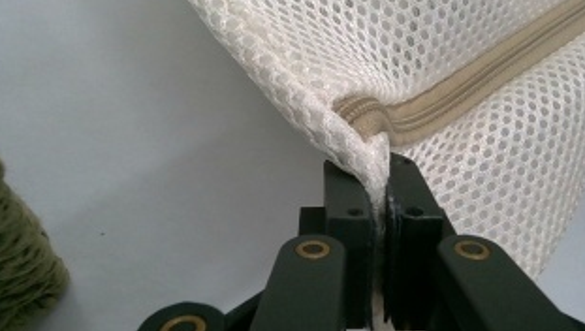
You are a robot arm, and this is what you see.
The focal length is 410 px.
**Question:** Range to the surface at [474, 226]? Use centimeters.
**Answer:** 12.6 centimeters

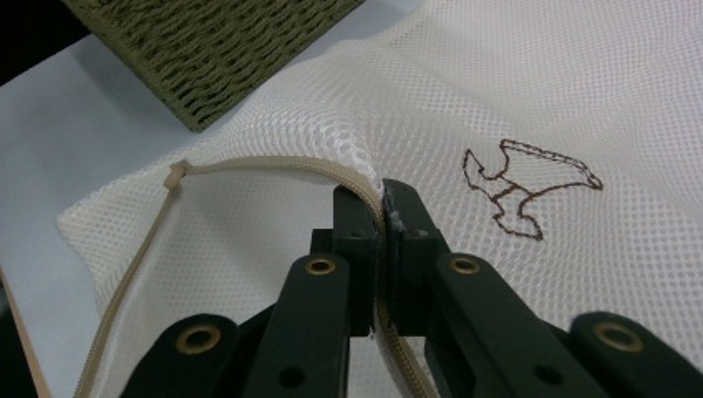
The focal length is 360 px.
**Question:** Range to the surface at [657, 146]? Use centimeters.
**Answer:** 21.9 centimeters

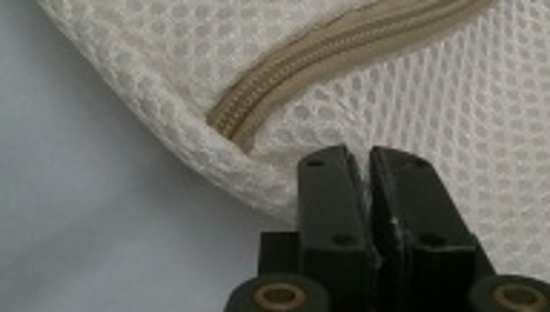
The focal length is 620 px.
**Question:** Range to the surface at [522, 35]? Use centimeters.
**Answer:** 15.6 centimeters

